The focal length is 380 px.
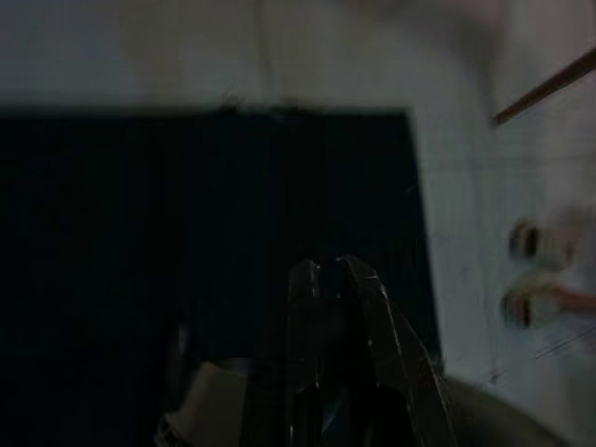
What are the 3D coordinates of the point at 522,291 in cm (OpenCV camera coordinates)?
(59.3, 18.8, 101.9)

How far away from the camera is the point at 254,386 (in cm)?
6.6

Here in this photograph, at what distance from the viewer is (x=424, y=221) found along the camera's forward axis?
0.87m

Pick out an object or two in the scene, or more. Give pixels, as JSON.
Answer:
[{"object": "black floor mat", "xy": [186, 233]}]

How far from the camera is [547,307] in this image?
0.99 metres

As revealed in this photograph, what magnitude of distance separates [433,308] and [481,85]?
0.58 m

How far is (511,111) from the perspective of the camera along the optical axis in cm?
92.9

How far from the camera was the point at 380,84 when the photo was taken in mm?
843

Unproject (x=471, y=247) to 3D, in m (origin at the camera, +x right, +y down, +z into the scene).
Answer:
(0.420, 0.062, 0.943)

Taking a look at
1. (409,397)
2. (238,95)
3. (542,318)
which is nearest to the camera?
(409,397)

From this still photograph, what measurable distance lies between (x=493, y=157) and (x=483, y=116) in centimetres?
10.8

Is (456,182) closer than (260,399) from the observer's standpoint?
No

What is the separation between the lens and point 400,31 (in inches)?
34.12

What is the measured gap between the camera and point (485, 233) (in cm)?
96.8

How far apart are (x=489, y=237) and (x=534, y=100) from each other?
1.113 feet

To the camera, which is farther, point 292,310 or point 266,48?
point 266,48

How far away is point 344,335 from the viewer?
0.08m

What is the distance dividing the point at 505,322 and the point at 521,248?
0.21 m
